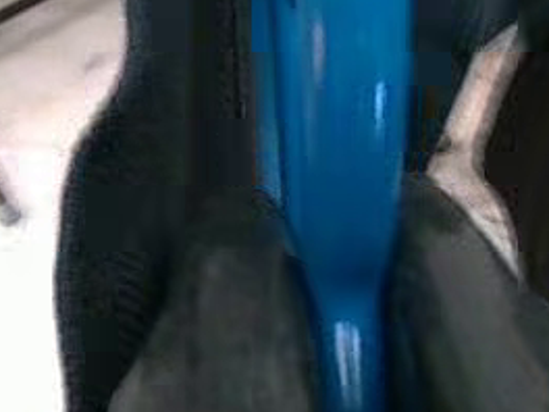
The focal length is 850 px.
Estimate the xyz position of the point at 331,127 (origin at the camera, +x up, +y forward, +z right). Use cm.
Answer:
(0.6, 7.0, 0.5)

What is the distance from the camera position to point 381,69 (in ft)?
0.222

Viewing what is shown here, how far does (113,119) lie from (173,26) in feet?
0.042

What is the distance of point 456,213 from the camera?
79mm

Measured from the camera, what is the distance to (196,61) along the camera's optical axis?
9.4 centimetres

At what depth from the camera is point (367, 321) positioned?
7.1cm

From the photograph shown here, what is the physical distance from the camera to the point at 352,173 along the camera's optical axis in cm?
7.1

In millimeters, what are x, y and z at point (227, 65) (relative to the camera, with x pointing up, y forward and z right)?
(15, 92, -5)

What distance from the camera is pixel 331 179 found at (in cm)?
7.1

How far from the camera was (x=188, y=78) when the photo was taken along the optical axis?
0.093m

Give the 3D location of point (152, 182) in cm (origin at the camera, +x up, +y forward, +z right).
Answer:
(0.3, 8.9, -1.3)

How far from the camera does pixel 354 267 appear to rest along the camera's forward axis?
0.073 meters

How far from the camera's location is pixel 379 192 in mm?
71
